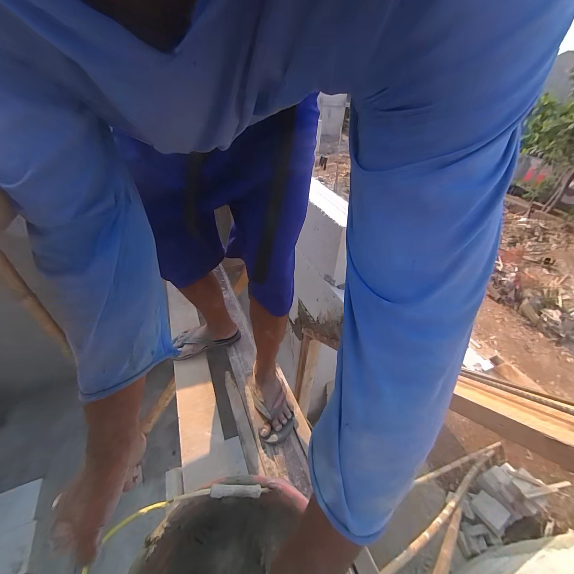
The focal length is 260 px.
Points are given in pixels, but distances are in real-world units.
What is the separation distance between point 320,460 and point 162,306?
240 millimetres

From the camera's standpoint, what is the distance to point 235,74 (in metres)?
0.18

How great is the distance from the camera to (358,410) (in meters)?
0.19

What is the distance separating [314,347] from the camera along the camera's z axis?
105.3cm

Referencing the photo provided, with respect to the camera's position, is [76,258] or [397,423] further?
[76,258]

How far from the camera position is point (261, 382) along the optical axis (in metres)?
0.70

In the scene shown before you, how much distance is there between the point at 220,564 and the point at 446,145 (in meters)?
0.59

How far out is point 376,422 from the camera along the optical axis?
0.18 meters

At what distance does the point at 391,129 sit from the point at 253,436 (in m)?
0.72

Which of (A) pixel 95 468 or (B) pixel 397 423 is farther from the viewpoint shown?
(A) pixel 95 468

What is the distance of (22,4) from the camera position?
0.12 meters

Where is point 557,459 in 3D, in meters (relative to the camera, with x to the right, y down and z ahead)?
(0.325, 0.207, 0.309)

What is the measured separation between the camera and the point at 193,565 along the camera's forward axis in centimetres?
38.6

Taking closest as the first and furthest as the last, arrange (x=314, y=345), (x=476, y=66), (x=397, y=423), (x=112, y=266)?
1. (x=476, y=66)
2. (x=397, y=423)
3. (x=112, y=266)
4. (x=314, y=345)

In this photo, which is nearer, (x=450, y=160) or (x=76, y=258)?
(x=450, y=160)

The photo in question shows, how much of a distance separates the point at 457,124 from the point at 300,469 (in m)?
0.71

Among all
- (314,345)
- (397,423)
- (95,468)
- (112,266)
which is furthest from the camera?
(314,345)

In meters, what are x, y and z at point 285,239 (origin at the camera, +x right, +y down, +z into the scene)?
(-0.002, -0.091, 0.491)

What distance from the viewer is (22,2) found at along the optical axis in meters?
0.12

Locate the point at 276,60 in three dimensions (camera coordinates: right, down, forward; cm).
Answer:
(-0.7, -13.8, 15.6)

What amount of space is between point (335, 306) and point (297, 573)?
57.9 cm

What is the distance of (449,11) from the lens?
0.339ft

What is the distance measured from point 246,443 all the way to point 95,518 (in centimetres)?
43.6
